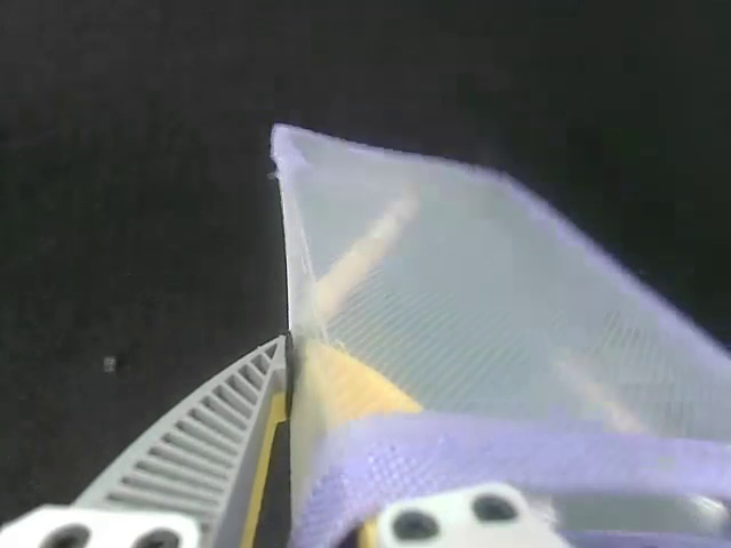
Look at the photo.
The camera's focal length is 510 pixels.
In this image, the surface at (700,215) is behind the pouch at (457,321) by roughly 13 centimetres.
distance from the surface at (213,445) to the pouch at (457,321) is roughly 11 centimetres
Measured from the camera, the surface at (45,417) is 28 centimetres away.
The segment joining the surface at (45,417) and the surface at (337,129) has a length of 23 centimetres.
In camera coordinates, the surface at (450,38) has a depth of 31 centimetres.
